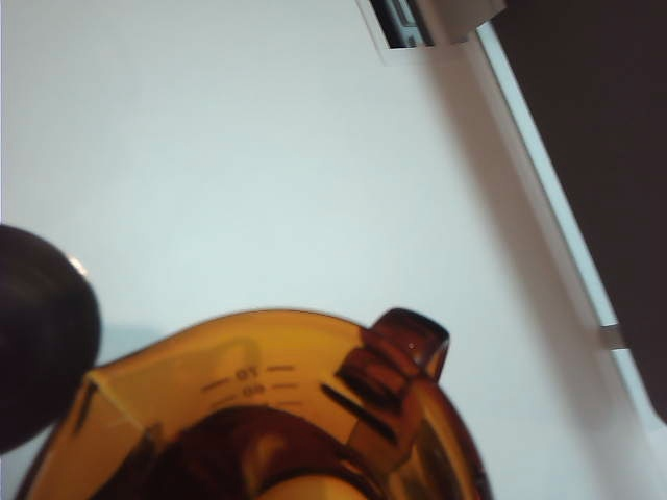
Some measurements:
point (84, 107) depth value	229 mm
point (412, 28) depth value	407 mm
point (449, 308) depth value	347 mm
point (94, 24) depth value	242 mm
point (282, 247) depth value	275 mm
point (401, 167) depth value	355 mm
